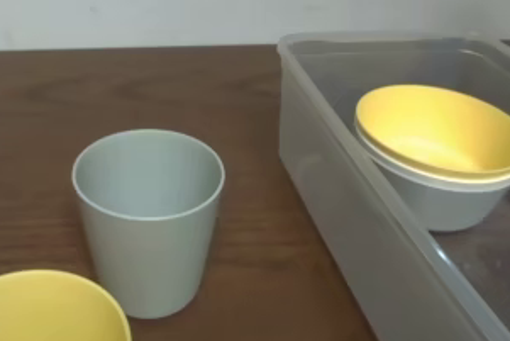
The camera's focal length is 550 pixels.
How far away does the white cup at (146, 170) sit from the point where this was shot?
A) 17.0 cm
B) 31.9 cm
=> B
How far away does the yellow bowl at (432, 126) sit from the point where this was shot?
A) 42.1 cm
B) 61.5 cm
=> A
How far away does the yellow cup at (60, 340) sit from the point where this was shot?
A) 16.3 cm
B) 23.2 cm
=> B
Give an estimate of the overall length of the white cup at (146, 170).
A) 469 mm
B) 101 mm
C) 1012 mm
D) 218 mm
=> B
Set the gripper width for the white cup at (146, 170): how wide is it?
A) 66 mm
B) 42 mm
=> A
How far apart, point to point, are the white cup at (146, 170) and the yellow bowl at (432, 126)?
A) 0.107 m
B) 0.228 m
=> B
